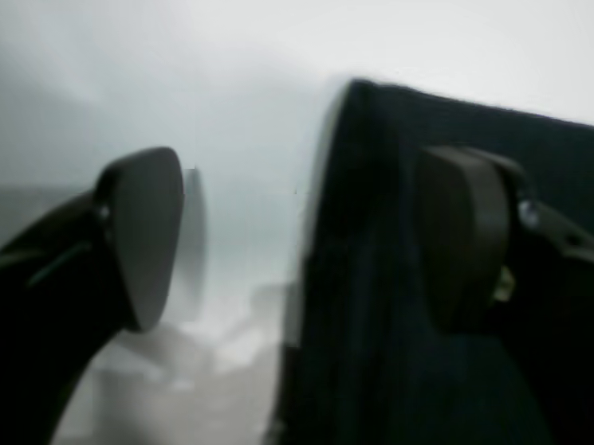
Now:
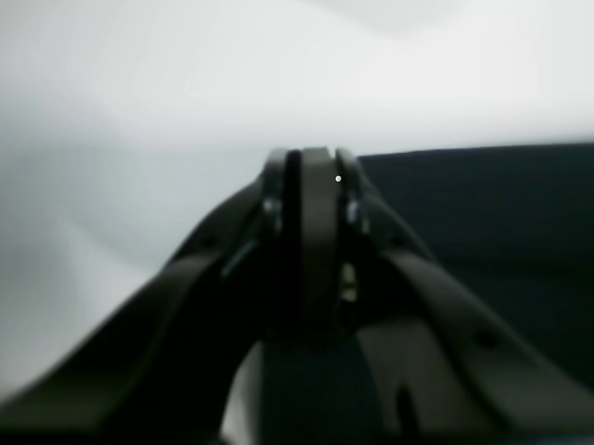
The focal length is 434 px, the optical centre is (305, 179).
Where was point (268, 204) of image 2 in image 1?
on the gripper
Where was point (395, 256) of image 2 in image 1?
on the gripper
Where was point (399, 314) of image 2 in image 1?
on the gripper
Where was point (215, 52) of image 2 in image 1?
out of view
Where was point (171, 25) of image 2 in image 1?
out of view
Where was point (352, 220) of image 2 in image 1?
on the gripper
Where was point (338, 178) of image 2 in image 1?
on the gripper
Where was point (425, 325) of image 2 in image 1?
on the gripper
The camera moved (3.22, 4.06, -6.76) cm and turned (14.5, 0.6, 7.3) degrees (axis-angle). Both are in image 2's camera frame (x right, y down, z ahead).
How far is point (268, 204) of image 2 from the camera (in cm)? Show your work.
Same point in image 1: it moves with the camera, so can't triangulate
Depth by eye: about 9.5 cm
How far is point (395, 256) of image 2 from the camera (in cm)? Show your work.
Same point in image 1: it moves with the camera, so can't triangulate
Depth by eye: about 8.1 cm
